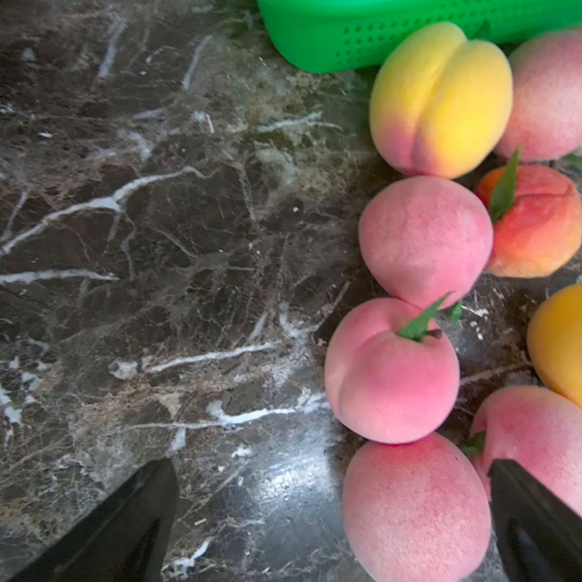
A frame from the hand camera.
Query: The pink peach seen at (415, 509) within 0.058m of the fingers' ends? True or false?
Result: False
